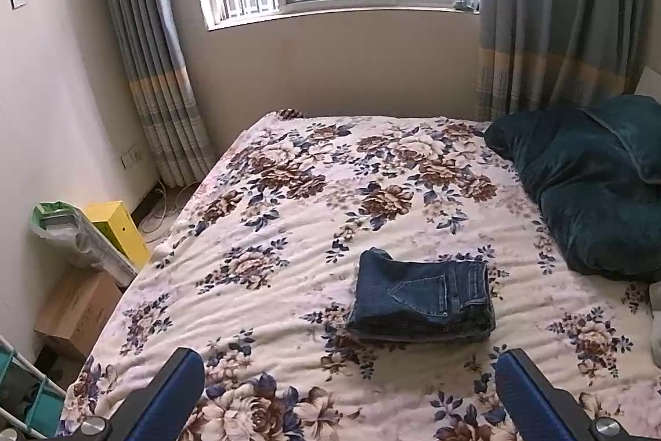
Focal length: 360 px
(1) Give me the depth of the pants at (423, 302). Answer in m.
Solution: 0.697 meters
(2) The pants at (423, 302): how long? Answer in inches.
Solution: 11.2 inches
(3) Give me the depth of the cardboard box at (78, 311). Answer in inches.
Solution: 46.9 inches
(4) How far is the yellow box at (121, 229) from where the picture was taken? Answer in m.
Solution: 1.481 meters
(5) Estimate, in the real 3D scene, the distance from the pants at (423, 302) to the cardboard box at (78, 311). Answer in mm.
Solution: 1411 millimeters
